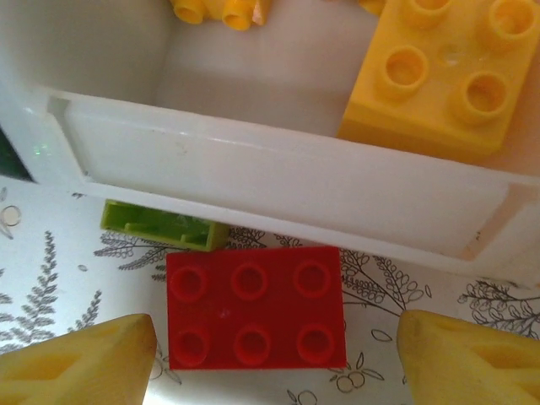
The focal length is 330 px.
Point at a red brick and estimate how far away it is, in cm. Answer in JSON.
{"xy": [255, 308], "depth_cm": 8.7}
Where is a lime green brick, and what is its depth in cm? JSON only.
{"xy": [160, 226], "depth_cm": 9.0}
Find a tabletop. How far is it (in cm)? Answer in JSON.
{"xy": [51, 278], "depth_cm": 11.4}
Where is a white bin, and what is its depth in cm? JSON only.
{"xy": [278, 190], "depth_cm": 7.1}
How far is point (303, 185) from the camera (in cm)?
6.9
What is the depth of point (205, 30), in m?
0.113
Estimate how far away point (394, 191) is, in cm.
6.6
